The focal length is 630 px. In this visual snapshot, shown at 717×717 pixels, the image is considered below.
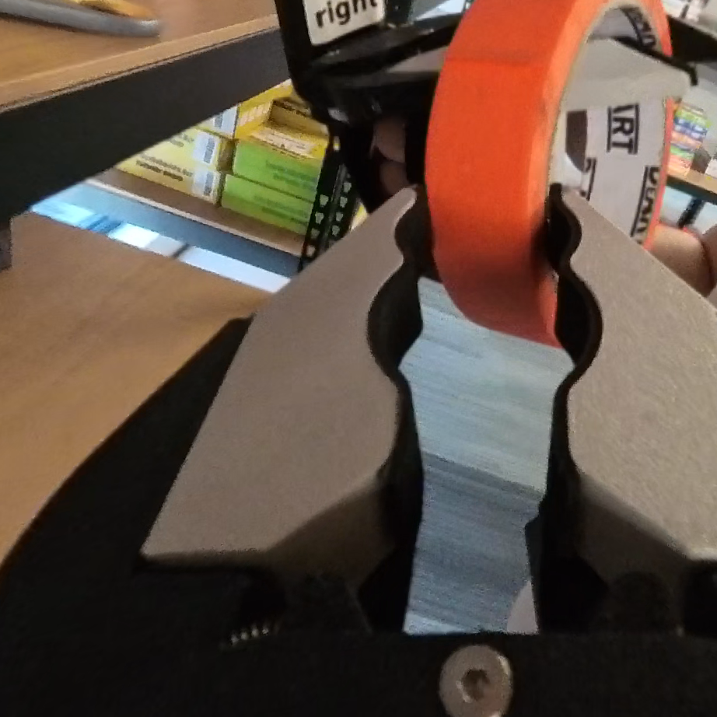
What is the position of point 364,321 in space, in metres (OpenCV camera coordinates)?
(0.002, -0.006, 0.096)

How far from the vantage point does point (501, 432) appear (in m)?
1.964

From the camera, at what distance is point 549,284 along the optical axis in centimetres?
12.9

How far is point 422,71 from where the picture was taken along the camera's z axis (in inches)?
7.20

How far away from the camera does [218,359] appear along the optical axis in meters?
0.095

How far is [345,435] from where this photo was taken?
0.081m

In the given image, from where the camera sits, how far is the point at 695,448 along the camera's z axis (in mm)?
70

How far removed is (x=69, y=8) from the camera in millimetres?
330

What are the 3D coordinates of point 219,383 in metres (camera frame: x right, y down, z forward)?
(-0.017, 0.002, 0.091)

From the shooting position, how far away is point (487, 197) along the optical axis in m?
0.118

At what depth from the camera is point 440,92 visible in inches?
4.63

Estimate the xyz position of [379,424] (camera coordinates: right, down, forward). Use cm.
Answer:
(0.4, 0.7, 8.1)
